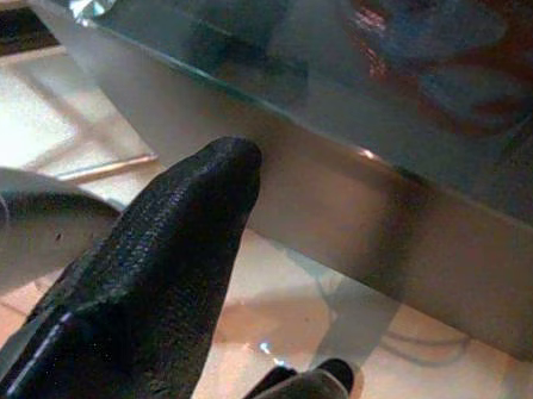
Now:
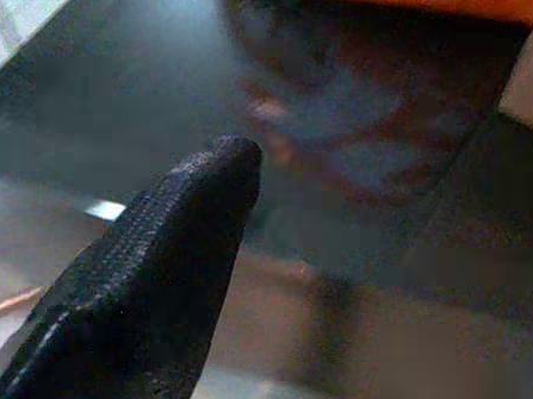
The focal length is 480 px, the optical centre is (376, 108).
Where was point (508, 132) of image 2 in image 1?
out of view
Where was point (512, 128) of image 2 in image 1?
out of view
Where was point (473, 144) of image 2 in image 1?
out of view
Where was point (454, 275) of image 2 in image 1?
out of view
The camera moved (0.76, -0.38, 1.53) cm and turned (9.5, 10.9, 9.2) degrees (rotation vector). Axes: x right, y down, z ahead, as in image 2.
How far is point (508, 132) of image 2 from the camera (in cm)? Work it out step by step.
In image 1: out of view, so can't triangulate
Depth by eye ~ 32.5 cm
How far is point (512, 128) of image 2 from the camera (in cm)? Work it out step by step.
In image 1: out of view, so can't triangulate
Depth by eye ~ 32.8 cm
